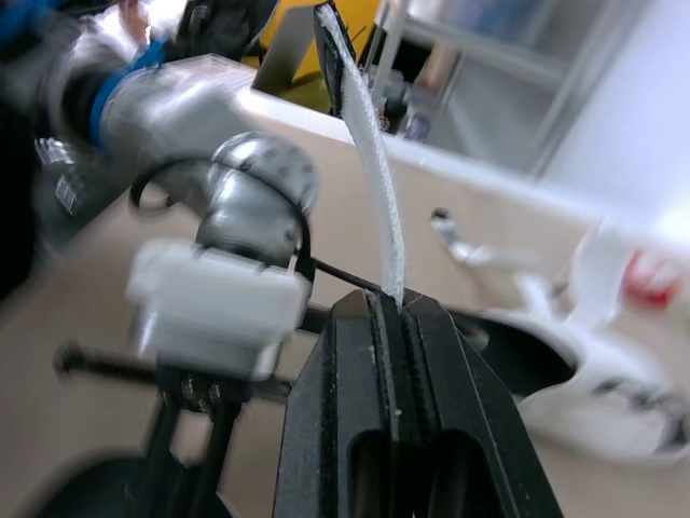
The camera is separated from the spot at (430,270) by 40 centimeters.
Ranking the spot at (244,295) and the spot at (198,116) by depth, the farther comes out as the spot at (198,116).
Straight-line distance, the spot at (215,160) to the spot at (430,270): 24 centimeters.
As for the spot at (273,208) and the spot at (609,432), the farther away is the spot at (609,432).
